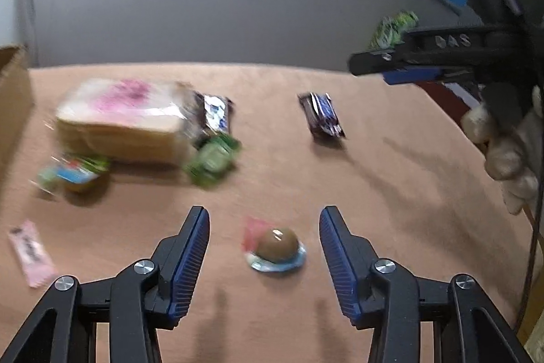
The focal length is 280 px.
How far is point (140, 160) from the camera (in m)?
0.195
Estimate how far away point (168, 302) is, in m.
0.066
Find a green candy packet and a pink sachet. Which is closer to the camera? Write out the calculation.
Green candy packet: at (213, 161), depth ≈ 21.4 cm
Pink sachet: at (40, 262), depth ≈ 12.1 cm
Comparison: 12.1 < 21.4
Closer: pink sachet
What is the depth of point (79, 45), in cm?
60.8
